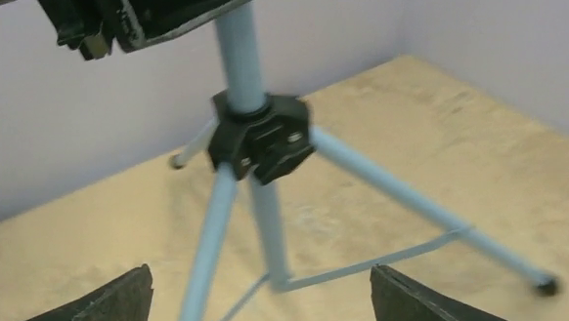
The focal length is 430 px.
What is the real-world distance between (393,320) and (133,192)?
1.638ft

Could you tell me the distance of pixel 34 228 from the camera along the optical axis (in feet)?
1.741

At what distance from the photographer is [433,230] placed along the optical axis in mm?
454

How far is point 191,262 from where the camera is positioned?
1.511ft

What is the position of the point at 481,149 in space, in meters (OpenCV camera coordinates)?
(0.246, -0.013, 0.541)

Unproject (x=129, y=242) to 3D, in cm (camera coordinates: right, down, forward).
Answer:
(-18.4, 9.8, 49.3)

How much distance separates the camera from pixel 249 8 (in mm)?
189

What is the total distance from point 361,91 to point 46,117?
0.451m

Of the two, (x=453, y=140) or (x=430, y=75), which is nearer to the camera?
(x=453, y=140)

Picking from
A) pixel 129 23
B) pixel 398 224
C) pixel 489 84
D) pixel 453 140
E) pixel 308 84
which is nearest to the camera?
pixel 129 23

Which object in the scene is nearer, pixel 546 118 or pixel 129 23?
pixel 129 23

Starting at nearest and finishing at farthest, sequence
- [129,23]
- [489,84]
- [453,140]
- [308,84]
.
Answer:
[129,23], [453,140], [489,84], [308,84]

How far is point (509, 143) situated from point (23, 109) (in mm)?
607

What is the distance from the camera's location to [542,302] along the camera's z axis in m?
0.381

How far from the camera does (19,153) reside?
1.752 ft

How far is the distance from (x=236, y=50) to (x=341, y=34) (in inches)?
20.88

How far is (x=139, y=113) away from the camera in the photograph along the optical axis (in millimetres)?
587

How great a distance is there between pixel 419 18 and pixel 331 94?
0.190 m

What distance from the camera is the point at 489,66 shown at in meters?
0.610

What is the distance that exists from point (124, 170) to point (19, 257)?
0.182 metres

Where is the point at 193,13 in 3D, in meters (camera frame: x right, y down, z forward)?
(-0.036, -0.058, 0.166)

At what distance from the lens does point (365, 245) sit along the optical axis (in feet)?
1.480

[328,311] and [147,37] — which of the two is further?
[328,311]
